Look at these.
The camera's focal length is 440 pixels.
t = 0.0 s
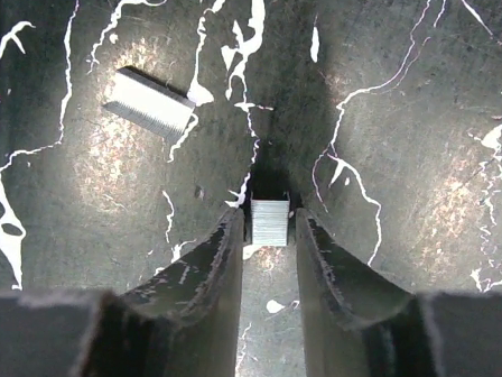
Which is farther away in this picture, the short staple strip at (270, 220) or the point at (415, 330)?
the short staple strip at (270, 220)
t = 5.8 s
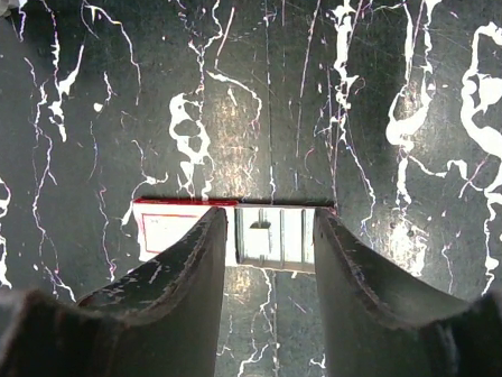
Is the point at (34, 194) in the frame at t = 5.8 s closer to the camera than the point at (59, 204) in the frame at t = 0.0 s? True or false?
false
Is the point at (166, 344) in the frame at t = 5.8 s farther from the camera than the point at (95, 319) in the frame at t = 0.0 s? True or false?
true
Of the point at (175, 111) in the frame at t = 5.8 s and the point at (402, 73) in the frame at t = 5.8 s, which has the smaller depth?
the point at (402, 73) in the frame at t = 5.8 s
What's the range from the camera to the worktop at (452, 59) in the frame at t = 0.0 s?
~0.132 meters
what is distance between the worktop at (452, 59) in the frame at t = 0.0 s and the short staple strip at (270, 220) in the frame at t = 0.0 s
~0.079 meters
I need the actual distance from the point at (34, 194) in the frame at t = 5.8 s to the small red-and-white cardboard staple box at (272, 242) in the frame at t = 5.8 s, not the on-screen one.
~0.173 meters
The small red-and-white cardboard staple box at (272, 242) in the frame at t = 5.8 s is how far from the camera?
~0.271 meters
